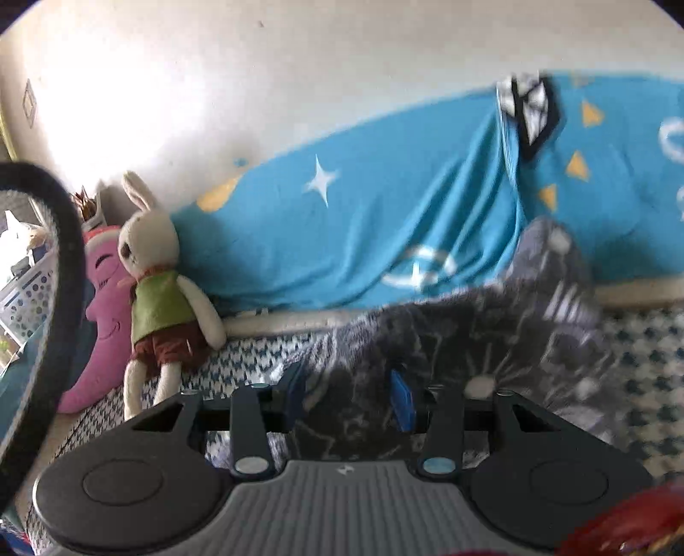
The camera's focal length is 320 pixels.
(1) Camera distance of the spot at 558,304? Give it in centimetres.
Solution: About 14.8 cm from the camera.
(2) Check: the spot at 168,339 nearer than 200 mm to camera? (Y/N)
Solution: N
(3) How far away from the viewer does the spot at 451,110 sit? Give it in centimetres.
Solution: Close to 22.1 cm.
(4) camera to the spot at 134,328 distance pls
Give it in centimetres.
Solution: It's about 36.3 cm away.
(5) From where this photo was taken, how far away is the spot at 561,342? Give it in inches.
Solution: It's 5.6 in away.
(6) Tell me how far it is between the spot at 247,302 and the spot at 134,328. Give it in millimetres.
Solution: Straight line: 167 mm.
